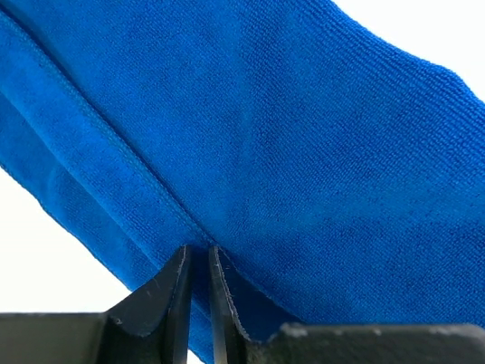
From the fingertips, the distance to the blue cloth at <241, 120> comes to 5.7 centimeters.
